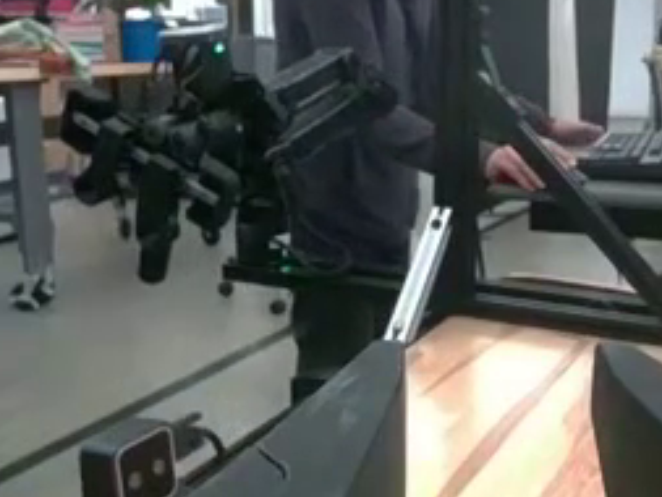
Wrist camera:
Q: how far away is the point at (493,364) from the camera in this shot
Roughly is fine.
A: Maybe 0.71 metres.
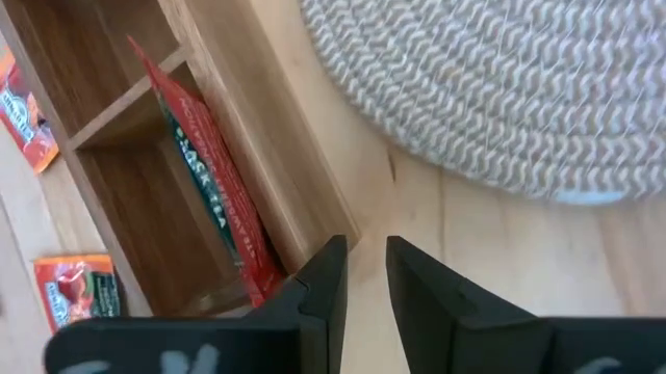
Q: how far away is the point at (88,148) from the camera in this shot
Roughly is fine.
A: Maybe 0.13 metres.
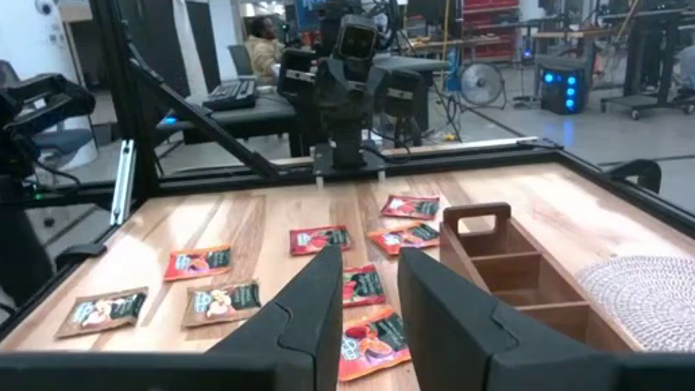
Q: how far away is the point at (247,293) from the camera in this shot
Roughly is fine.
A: Maybe 0.45 metres.
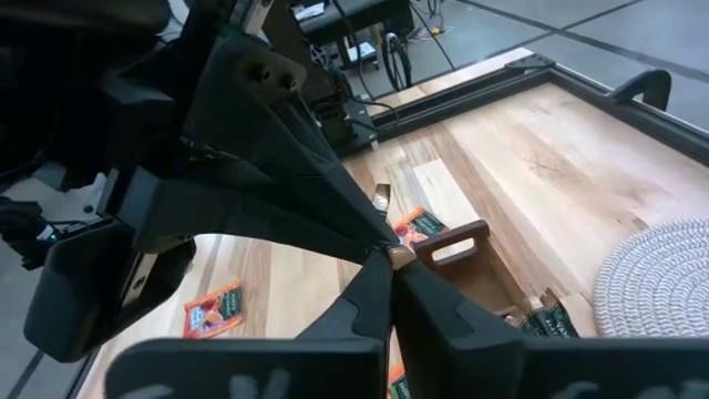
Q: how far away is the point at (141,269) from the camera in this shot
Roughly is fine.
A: Maybe 0.14 metres.
